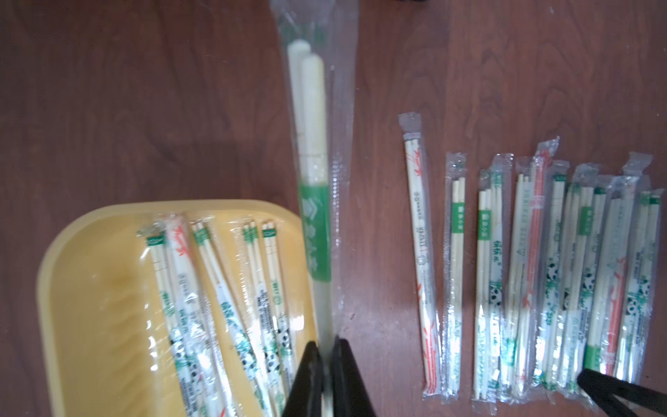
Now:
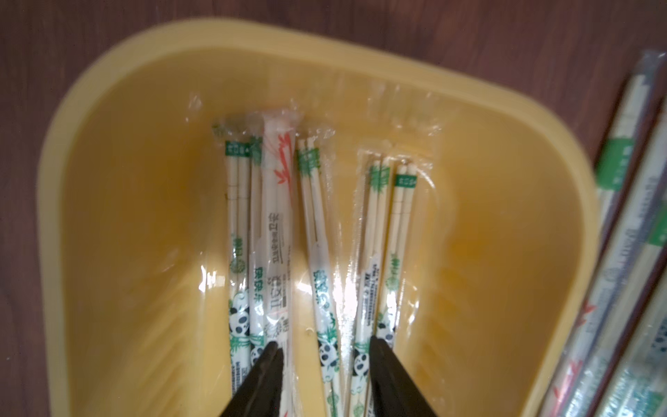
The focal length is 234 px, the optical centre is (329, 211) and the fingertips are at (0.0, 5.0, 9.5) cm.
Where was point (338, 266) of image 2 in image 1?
[238, 297]
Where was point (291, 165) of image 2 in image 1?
[186, 242]
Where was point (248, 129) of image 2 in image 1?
[157, 228]
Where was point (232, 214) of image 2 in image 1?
[159, 279]
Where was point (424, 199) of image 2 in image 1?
[285, 241]
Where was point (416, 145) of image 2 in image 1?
[266, 211]
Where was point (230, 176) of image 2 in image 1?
[153, 257]
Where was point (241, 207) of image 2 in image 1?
[164, 274]
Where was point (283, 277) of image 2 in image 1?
[197, 312]
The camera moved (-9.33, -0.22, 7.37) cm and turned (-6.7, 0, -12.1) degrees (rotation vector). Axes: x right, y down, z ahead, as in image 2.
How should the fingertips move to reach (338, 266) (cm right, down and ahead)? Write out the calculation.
In image 1: (238, 297)
Lens distortion: small
With the camera's turn undone = (238, 297) rotated by (6.7, 0, 12.1) degrees = (228, 247)
Disparity in x = 228 − 338 = -110 px
Pixels from centre = 228 − 329 = -101 px
Depth = (focal length × move right − pixels from centre × move ahead) / disparity = (234 × (-9.33) − (-101) × 7.37) / (-110) = (-2183.22 − (-744.37)) / (-110) = -1438.85 / (-110) = 13.1 cm
Right of the camera ≈ 0.5 cm
Down from the camera ≈ 2.9 cm
Offset = (right, down, depth) − fingertips = (0.5, 2.9, 13.1) − (0.0, 5.0, 9.5) = (0.5, -2.1, 3.6) cm
Between the fingers? no
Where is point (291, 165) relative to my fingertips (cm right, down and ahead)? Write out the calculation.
In image 1: (186, 242)
Lens distortion: small
With the camera's turn undone = (186, 242) rotated by (6.7, 0, 12.1) degrees = (186, 184)
Disparity in x = 186 − 291 = -105 px
Pixels from centre = 186 − 329 = -143 px
Depth = (focal length × move right − pixels from centre × move ahead) / disparity = (234 × (-9.33) − (-143) × 7.37) / (-105) = (-2183.22 − (-1053.91)) / (-105) = -1129.31 / (-105) = 10.8 cm
Right of the camera = (x − centre x) × depth / focal length = (291 − 329) × 10.8 / 234 = -1.8 cm
Down from the camera = (y − centre y) × depth / focal length = (165 − 211) × 10.8 / 234 = -2.1 cm
Offset = (right, down, depth) − fingertips = (-1.8, -2.1, 10.8) − (0.0, 5.0, 9.5) = (-1.8, -7.1, 1.3) cm
Between the fingers? no
